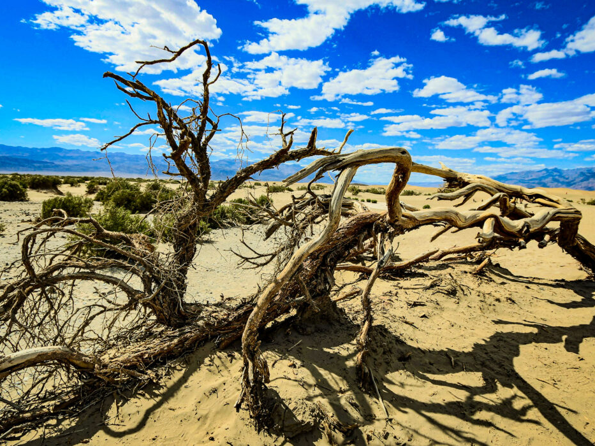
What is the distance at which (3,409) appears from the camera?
2.61 metres

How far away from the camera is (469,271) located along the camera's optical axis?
20.2 ft

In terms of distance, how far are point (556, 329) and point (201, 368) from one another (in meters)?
4.98

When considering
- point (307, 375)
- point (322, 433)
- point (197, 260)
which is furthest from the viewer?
point (197, 260)

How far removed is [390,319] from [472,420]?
64.5 inches

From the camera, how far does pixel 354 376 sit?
10.1ft

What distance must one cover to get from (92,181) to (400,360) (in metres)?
29.2

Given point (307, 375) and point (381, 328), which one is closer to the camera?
point (307, 375)

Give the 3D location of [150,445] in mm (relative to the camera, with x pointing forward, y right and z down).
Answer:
(2384, -1202, 1823)

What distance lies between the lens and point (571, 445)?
2542 mm

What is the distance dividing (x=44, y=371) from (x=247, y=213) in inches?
93.1

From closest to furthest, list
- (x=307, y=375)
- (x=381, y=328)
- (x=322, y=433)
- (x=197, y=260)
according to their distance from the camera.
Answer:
(x=322, y=433), (x=307, y=375), (x=381, y=328), (x=197, y=260)

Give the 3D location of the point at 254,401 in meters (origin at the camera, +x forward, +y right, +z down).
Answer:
(2.54, -0.38, 1.57)

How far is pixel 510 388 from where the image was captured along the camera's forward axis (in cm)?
313

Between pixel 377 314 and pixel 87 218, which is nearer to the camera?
pixel 87 218

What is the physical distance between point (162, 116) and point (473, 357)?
4578mm

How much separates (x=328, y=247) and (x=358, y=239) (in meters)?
0.42

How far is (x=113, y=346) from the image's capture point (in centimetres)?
327

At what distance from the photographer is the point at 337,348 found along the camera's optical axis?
11.4 feet

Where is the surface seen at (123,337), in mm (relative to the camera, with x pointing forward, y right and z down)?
(3333, -1982, 1306)

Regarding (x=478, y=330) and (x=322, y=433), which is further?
(x=478, y=330)

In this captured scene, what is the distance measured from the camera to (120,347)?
10.7ft

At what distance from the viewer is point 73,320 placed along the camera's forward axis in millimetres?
4865
